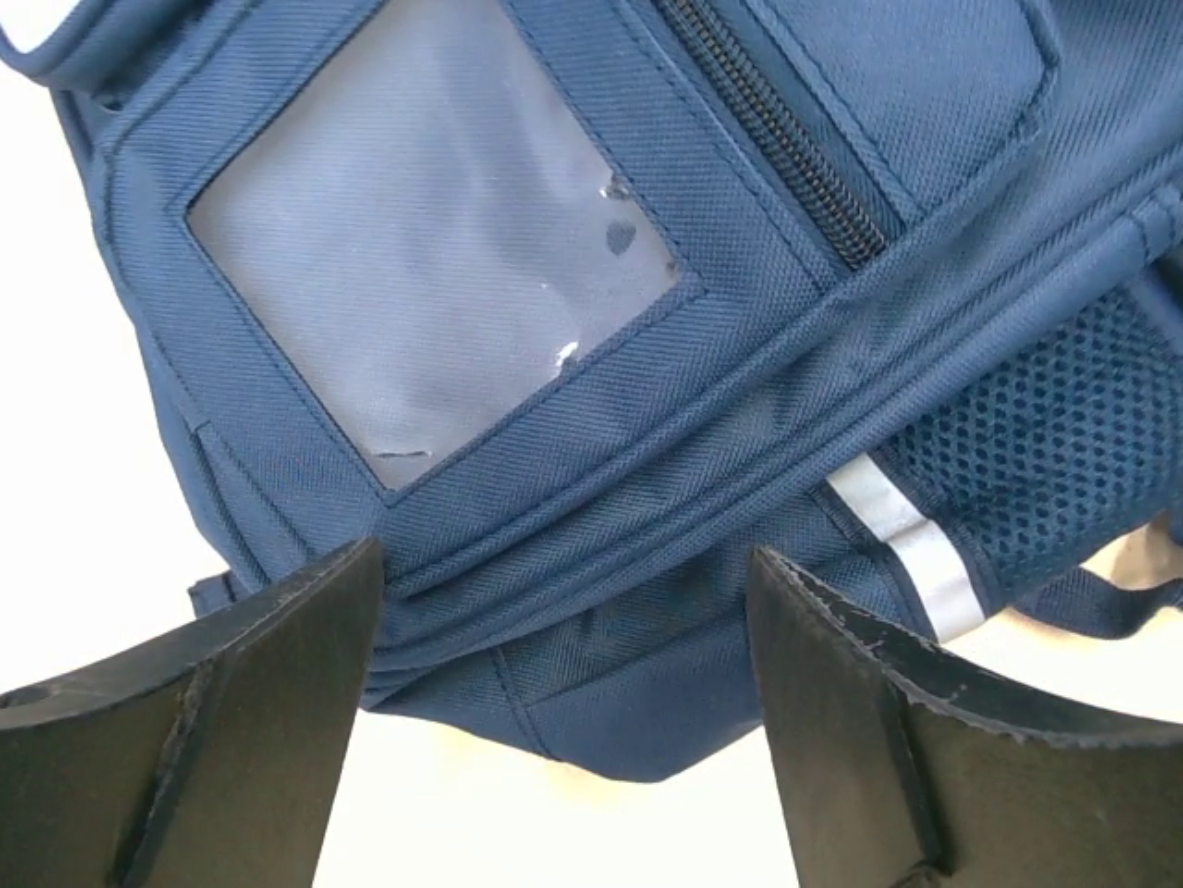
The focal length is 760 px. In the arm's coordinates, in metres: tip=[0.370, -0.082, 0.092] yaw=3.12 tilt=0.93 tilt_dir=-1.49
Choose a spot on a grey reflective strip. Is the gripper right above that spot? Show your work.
Grey reflective strip: at (934, 565)
Spot straight below the gripper: (551, 577)
Gap right in the image ≈ 0.074 m
Gap up in the image ≈ 0.003 m
Image right, in the arm's axes = (cos(yaw), sin(yaw)) = (cos(3.12), sin(3.12)) = (-1.000, 0.022)
Image up, in the arm's axes = (-sin(yaw), cos(yaw)) = (-0.022, -1.000)
Move = gap right * image right + gap up * image up = 0.074 * (-1.000, 0.022) + 0.003 * (-0.022, -1.000) = (-0.074, -0.001) m
Target = tip + move = (0.370, -0.082) + (-0.074, -0.001) = (0.296, -0.083) m
Distance to move = sqrt((-0.074)^2 + (-0.001)^2) = 0.074 m
Lined up (within 0.02 m)? 0.074 >= 0.02, so no
